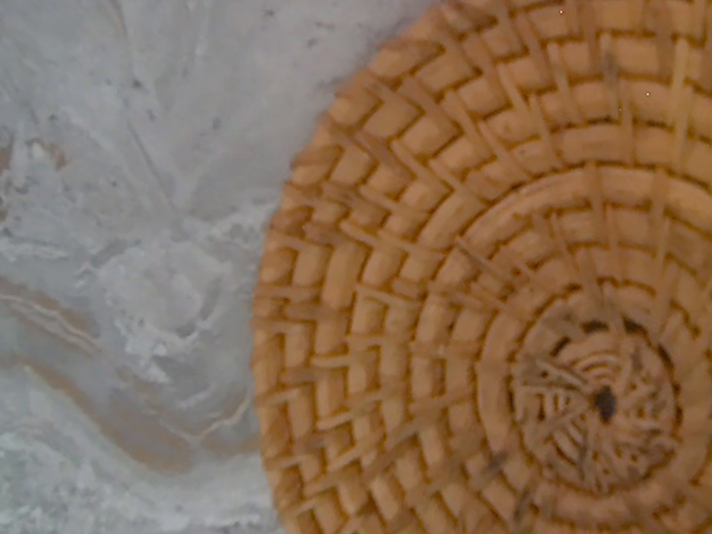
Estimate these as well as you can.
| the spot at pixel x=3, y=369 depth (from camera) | 149 millimetres |
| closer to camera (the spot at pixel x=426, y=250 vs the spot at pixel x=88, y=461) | the spot at pixel x=426, y=250 |
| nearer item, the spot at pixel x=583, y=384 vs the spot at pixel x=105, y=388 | the spot at pixel x=583, y=384 |
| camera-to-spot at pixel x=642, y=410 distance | 88 millimetres |
